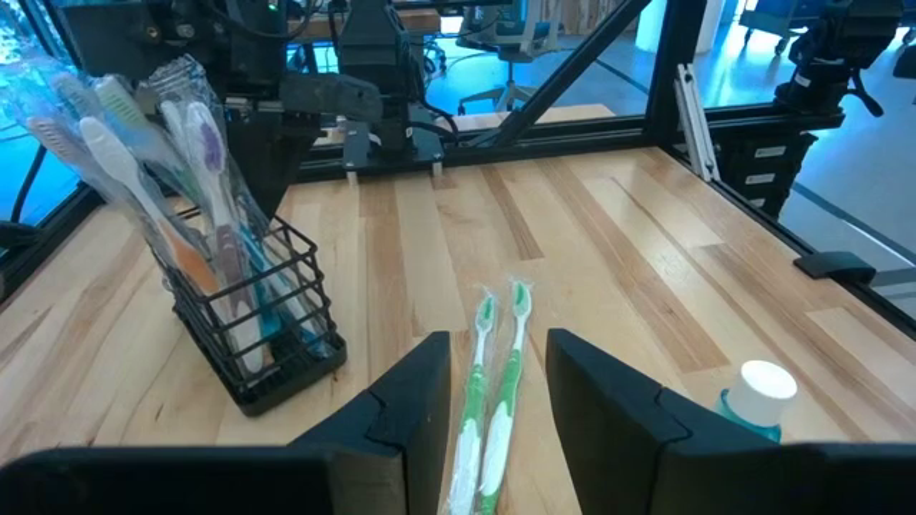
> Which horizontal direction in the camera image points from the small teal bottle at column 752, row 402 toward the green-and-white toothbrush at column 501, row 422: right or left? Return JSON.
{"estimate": "left"}
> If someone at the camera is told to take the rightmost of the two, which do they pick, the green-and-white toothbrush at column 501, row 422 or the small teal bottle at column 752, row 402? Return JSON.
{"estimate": "the small teal bottle"}
